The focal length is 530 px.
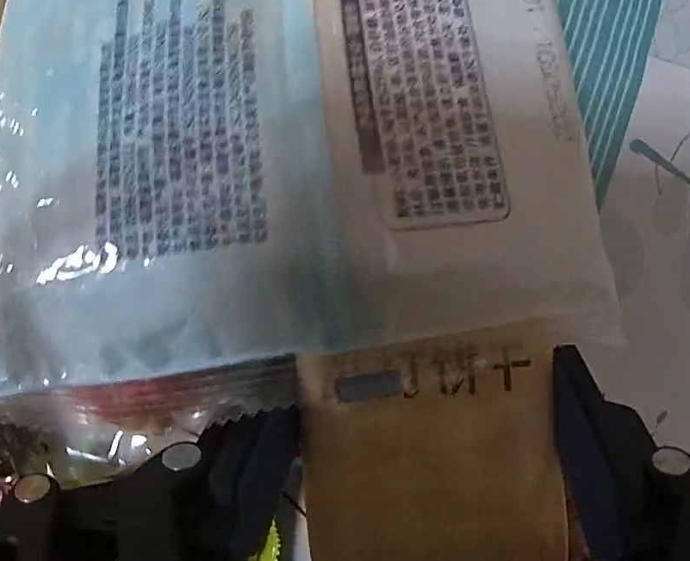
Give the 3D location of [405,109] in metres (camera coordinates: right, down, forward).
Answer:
(0.010, -0.030, 0.090)

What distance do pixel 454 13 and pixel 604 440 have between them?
8.3cm

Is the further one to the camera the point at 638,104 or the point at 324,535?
the point at 638,104

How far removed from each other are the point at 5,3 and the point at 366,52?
0.252ft

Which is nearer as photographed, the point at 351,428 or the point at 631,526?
the point at 631,526

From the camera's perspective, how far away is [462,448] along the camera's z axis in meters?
0.102

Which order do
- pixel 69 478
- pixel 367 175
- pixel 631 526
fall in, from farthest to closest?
pixel 69 478 > pixel 367 175 > pixel 631 526

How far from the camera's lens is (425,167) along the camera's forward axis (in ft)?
0.303

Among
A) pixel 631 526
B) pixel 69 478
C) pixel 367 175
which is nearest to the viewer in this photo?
pixel 631 526

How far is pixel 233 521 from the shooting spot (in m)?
0.075

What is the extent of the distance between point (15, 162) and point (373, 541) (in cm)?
9.9

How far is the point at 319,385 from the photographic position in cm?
10.1

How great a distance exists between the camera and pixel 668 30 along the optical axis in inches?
5.58

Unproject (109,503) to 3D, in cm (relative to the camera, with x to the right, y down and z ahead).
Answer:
(-4.0, 3.7, 7.7)

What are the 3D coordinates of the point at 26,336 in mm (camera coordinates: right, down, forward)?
(-56, 11, 80)

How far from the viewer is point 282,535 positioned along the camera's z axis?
15.0 cm

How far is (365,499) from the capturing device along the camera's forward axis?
3.98 inches

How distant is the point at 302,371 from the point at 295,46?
0.059 meters

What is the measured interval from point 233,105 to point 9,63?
0.048 m

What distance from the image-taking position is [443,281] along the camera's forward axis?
0.097m

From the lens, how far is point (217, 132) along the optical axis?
0.083m

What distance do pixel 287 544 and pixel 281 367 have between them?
82mm

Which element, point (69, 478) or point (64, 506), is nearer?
point (64, 506)
